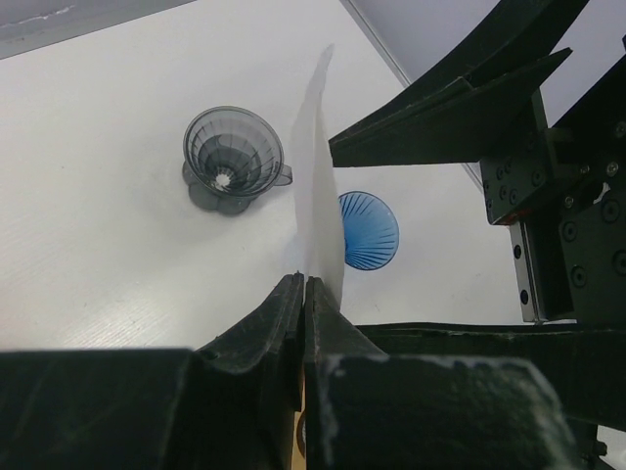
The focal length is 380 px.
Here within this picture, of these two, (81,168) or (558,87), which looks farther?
(558,87)

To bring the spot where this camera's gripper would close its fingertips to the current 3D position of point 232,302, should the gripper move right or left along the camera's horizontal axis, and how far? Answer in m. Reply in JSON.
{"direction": "left", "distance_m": 0.093}

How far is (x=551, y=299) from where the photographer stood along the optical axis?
0.499 ft

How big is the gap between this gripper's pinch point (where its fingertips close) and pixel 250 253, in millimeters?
323

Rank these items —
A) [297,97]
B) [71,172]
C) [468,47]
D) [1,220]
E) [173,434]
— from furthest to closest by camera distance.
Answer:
[297,97]
[71,172]
[1,220]
[468,47]
[173,434]

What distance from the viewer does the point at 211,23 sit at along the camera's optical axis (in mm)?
526

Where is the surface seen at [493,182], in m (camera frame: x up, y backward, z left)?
(0.026, -0.174, -0.081)

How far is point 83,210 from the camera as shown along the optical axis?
403mm

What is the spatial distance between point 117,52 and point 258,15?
0.697 ft

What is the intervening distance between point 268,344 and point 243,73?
51.7 centimetres

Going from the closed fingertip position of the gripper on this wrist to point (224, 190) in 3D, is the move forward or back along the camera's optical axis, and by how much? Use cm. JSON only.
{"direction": "forward", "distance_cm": 25.8}

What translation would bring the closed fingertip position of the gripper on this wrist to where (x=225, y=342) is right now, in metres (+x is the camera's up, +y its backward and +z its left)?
(-0.006, 0.068, 0.015)

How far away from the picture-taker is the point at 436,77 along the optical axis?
14.4cm

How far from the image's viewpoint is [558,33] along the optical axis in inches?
4.67

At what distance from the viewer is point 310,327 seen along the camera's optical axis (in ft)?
0.300

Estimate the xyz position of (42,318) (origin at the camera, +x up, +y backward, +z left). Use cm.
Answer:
(-7.7, -36.4, 26.4)

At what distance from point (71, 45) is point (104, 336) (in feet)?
1.106

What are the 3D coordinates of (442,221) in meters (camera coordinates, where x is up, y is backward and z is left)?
(0.026, -0.600, -0.197)

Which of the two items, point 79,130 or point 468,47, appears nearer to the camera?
point 468,47

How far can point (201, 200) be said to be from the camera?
44.8 cm

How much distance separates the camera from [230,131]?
0.432 meters

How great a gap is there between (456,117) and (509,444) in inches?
5.76

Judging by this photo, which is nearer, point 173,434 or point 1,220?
point 173,434

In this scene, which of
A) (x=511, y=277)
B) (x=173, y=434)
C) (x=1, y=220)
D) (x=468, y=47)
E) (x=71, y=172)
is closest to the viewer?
(x=173, y=434)

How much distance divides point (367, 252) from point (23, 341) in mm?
368

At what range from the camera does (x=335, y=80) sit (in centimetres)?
58.8

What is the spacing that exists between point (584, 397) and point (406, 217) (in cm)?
49.6
